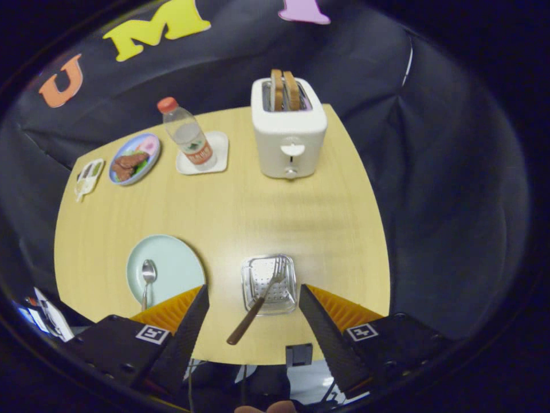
Input: Guess how far the pale green plate is from the lens.
Output: 321 mm from the camera.
Input: How distant is the metal spoon near (148, 277) from the surface at (198, 258)?
Output: It comes to 131 mm.
Input: Of the surface at (261, 116) and the wooden table near (227, 212), which has the smaller depth?
Output: The surface at (261, 116).
Input: At which pixel can you see the white toaster, and how far away, in mm?
Output: (288, 135), 260 mm
